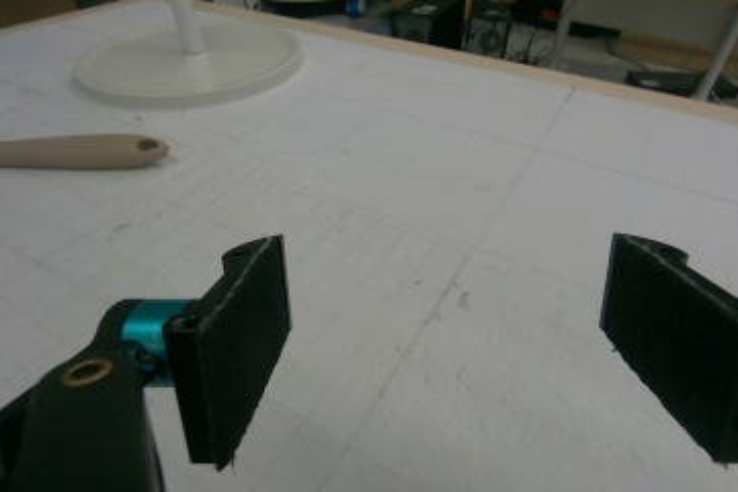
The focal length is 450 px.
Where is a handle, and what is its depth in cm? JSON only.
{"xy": [113, 150], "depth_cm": 29.1}
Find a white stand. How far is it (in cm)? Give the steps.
Pixel: (138, 72)
Edge pixels: (85, 54), (300, 54)
Size in pixels = 300 - 85 = 215 px
Real size: about 20.9 cm
Distance from the camera = focal length * real size / size in pixels = 450 * 20.9 / 215 = 43.7 cm
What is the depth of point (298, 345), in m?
0.199
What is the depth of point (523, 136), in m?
0.345
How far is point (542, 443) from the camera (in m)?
0.169
